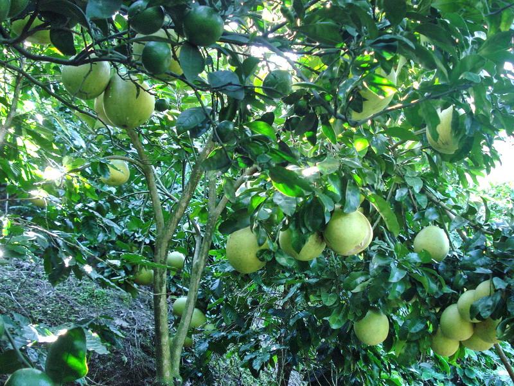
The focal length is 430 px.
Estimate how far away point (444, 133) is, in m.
1.77
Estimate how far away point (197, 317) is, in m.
3.61
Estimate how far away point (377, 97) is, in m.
1.58
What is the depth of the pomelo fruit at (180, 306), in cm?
345.7
